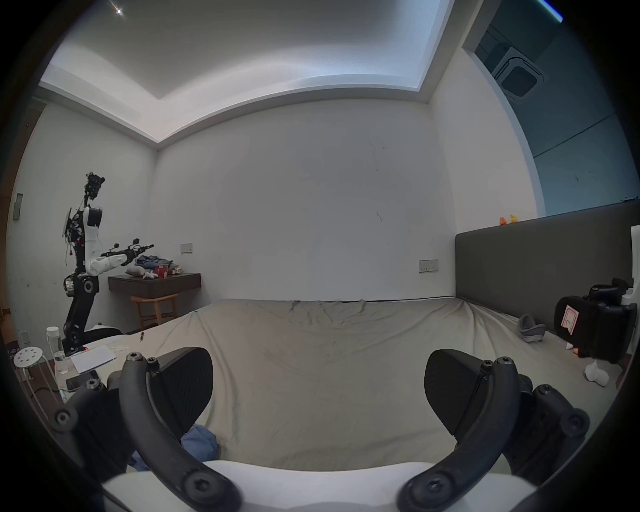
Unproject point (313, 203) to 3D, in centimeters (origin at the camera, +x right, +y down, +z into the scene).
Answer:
(-5.0, -41.8, 144.7)

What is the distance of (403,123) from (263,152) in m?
1.295

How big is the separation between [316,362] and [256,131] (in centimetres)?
192.2

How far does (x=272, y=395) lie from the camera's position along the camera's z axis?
41.3 centimetres

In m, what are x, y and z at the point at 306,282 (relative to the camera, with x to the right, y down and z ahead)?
(-0.104, 0.198, 1.457)

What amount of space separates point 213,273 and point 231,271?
0.678ft

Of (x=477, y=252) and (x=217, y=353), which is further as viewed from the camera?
(x=477, y=252)

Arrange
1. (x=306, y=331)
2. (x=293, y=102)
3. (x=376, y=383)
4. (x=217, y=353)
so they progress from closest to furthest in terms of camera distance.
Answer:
(x=376, y=383)
(x=217, y=353)
(x=306, y=331)
(x=293, y=102)

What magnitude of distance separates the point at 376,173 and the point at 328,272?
880 millimetres

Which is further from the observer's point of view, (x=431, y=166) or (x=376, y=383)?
(x=431, y=166)

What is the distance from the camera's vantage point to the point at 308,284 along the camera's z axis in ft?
4.776

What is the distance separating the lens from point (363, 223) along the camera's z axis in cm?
140.1

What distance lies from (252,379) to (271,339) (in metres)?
0.305

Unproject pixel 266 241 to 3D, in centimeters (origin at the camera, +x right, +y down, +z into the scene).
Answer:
(-43.8, -12.2, 149.6)

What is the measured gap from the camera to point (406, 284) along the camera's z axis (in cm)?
136.1

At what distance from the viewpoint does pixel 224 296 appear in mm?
1550

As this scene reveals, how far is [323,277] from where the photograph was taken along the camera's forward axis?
1442 mm

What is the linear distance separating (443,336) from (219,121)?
260.8 centimetres

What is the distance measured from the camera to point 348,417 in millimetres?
331

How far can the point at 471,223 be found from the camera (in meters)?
1.088

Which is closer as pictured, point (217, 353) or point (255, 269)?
point (217, 353)

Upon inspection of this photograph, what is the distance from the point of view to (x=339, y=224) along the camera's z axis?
142.3cm

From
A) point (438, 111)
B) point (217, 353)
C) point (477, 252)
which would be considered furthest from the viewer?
point (438, 111)
